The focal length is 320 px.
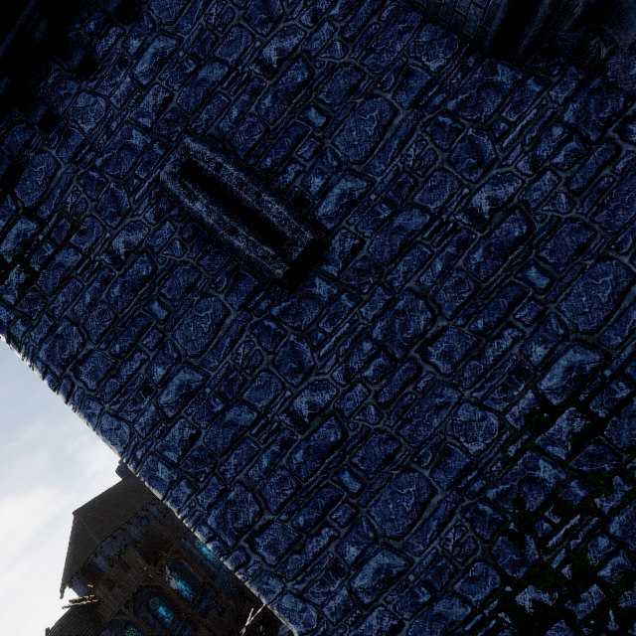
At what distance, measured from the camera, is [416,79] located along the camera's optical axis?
4160 mm

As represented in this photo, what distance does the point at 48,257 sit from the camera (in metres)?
4.93

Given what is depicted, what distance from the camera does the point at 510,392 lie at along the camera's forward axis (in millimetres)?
3939

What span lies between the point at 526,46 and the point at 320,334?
419 cm

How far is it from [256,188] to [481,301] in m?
3.25

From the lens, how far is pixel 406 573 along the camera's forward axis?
4.09 m

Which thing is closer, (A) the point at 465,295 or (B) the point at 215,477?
(A) the point at 465,295

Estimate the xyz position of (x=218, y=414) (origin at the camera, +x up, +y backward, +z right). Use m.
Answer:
(-1.37, -4.49, -1.41)

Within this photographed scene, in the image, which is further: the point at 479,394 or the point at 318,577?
the point at 318,577

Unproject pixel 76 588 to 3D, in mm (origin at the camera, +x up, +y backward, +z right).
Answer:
(-28474, -33438, -25444)

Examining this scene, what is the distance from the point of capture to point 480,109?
404 cm

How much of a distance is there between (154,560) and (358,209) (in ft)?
107

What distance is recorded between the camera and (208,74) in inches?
181

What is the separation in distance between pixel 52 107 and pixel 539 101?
699 cm

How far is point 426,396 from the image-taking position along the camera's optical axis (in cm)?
408

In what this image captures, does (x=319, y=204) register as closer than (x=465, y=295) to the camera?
No

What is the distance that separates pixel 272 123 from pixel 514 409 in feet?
16.2

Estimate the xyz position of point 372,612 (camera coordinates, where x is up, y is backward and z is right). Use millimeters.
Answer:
(-3837, -4141, 705)

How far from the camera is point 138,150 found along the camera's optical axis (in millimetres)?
4734

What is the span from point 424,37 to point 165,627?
42.5 meters

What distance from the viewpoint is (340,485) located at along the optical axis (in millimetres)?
4227
